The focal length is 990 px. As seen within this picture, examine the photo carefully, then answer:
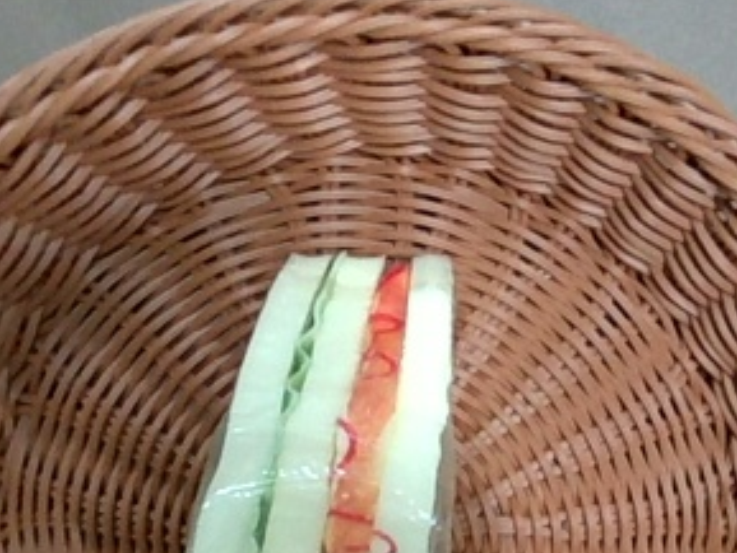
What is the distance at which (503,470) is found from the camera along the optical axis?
0.28 metres

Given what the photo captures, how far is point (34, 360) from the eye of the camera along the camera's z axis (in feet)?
0.95

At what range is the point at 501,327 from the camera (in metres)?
0.28

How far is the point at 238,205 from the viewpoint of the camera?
0.29 meters

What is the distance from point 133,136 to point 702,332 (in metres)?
0.16

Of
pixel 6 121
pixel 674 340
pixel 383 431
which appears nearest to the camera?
pixel 383 431

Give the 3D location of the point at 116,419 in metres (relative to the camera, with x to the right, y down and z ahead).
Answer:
(-0.072, 0.042, 0.287)

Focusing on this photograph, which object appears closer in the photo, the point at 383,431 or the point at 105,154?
the point at 383,431

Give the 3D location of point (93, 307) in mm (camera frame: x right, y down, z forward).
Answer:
(-78, 10, 291)

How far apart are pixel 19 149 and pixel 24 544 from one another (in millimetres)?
116

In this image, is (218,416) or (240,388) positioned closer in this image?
(240,388)

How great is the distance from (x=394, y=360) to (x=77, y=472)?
0.359 ft

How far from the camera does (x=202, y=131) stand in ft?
0.88

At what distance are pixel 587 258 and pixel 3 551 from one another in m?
0.19

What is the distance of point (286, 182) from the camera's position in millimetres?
287

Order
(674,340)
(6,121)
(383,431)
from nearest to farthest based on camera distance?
(383,431) → (6,121) → (674,340)

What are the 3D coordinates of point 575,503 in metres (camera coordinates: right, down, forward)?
(0.059, 0.065, 0.276)

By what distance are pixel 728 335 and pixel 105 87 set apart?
0.568ft

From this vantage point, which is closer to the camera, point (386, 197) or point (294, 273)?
point (294, 273)

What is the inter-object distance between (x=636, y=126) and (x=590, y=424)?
86 millimetres

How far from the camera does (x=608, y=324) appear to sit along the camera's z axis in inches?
11.05

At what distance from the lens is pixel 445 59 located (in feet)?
0.82

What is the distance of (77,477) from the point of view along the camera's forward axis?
0.945 feet
